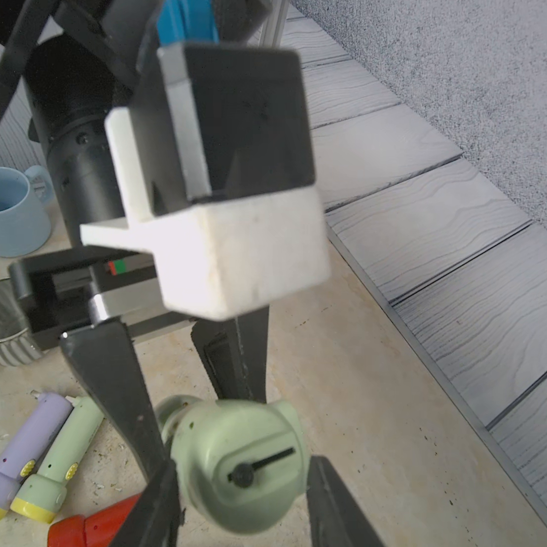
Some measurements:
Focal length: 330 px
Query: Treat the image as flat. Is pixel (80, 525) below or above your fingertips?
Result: Below
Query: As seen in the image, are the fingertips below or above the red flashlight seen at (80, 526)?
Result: Above
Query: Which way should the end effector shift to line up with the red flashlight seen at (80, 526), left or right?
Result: Left
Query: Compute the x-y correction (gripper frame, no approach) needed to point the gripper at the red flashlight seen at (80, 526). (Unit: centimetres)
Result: Left 17.5 cm, down 28.2 cm
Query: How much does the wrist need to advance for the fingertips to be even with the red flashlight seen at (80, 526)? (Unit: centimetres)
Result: 13.5 cm
